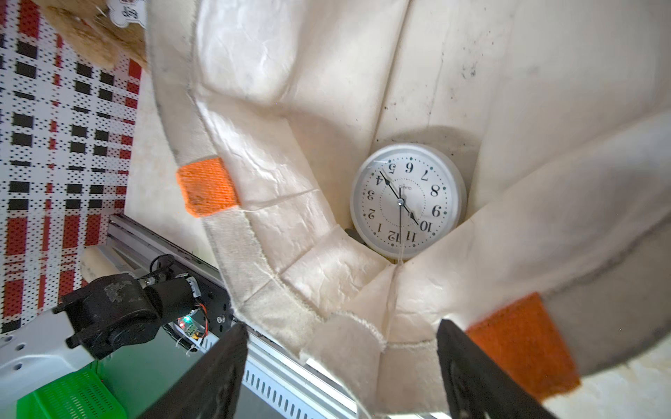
1. Distance the end effector must still advance to draw even with the white round clock near [407, 201]? Tell me briefly.
Approximately 13.9 centimetres.
2. How far must I translate sideways so my jaws align with the white round clock near [407, 201]? Tell me briefly.
Probably 6.4 centimetres to the right.
